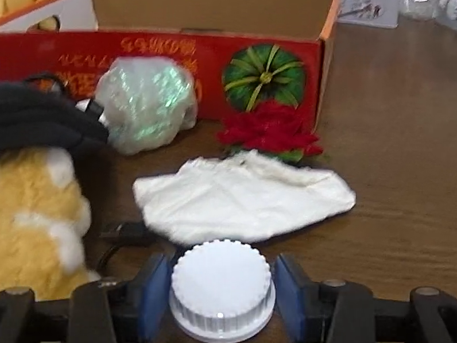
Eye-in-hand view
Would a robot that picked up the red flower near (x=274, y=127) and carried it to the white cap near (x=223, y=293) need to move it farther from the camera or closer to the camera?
Closer

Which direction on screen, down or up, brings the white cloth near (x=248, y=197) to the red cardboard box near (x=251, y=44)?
Up

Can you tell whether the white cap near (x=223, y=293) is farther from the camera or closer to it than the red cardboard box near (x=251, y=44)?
Closer

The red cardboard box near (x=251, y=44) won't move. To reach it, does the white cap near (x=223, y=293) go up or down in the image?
Up

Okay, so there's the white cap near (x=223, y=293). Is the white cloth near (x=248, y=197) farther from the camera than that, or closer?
Farther

